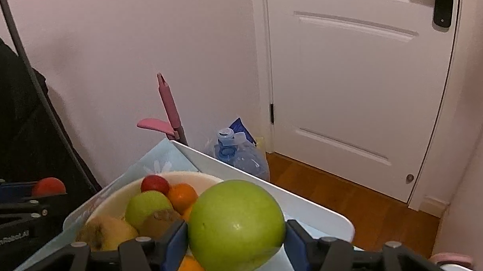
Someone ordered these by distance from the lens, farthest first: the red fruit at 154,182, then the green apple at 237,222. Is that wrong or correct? correct
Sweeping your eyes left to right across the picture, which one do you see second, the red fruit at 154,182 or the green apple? the green apple
